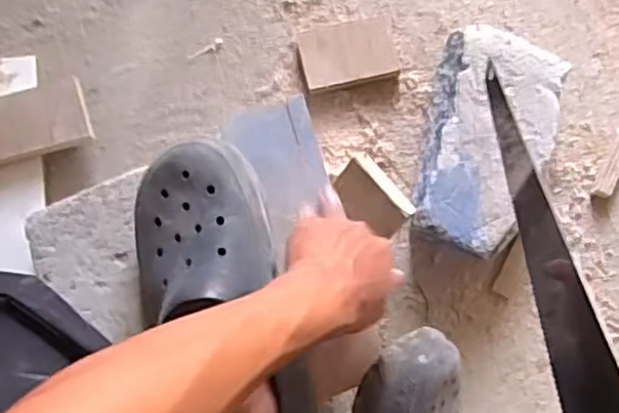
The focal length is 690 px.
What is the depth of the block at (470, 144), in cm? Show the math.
Edge pixels: (511, 32), (468, 252)
True size: about 21.9 cm
Apparent size = sqrt((511 - 468)^2 + (252 - 32)^2) = 224 px
Depth = focal length * true size / apparent size = 690 * 21.9 / 224 = 67.5 cm
